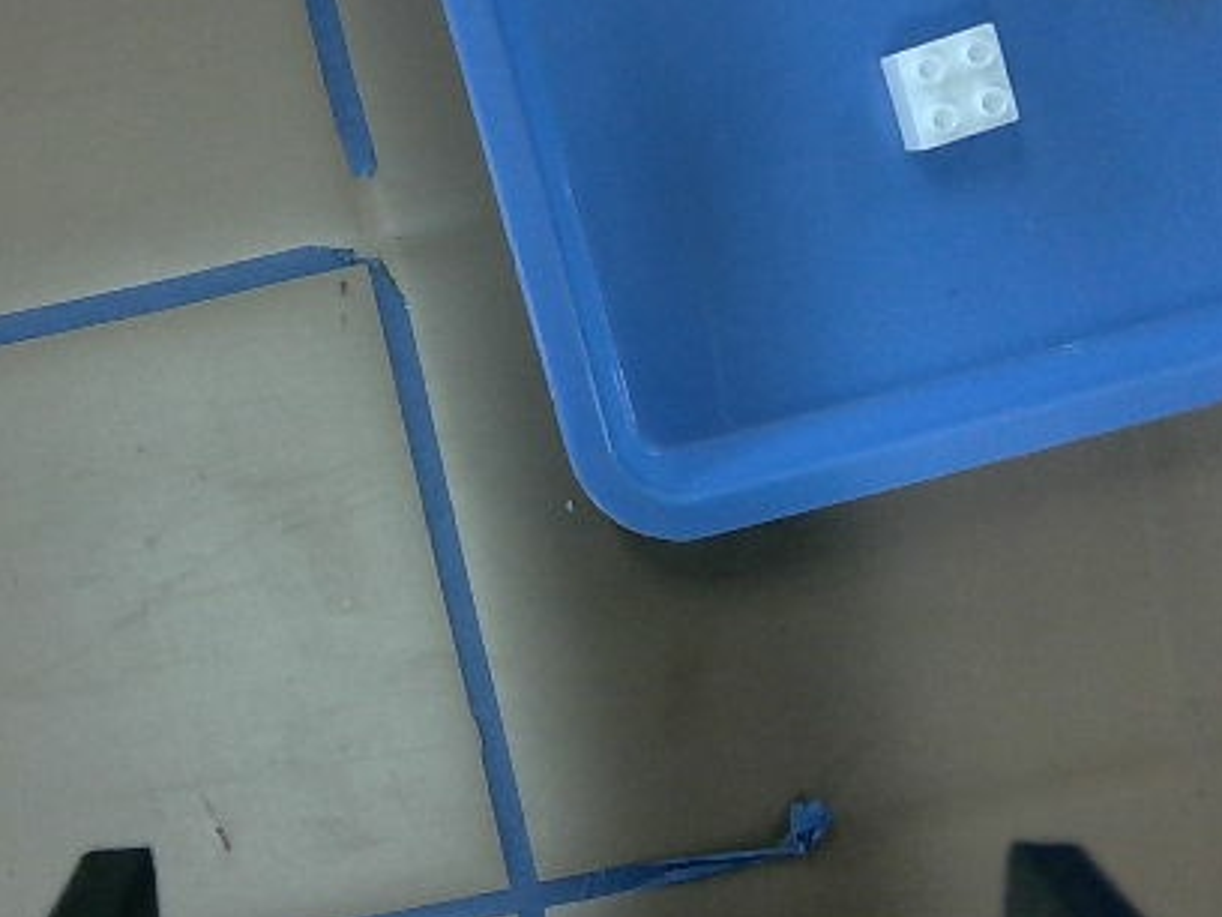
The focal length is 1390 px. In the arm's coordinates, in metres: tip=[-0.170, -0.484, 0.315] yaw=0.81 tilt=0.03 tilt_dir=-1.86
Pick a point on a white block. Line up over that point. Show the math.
White block: pixel (947, 85)
Going straight down, the gripper lands at: (539, 420)
Offset right in the picture ≈ 0.129 m
Offset up in the picture ≈ 0.111 m
Picture right, in the arm's axes = (cos(yaw), sin(yaw)) = (cos(0.81), sin(0.81)) = (0.689, 0.724)
Picture up, in the arm's axes = (-sin(yaw), cos(yaw)) = (-0.724, 0.689)
Move = offset right * picture right + offset up * picture up = 0.129 * (0.689, 0.724) + 0.111 * (-0.724, 0.689) = (0.009, 0.170) m
Goal = tip + move = (-0.170, -0.484) + (0.009, 0.170) = (-0.161, -0.314) m
Length of the move = sqrt(0.009^2 + 0.170^2) = 0.170 m
Lined up before the move (within 0.02 m)? 0.170 >= 0.02, so no
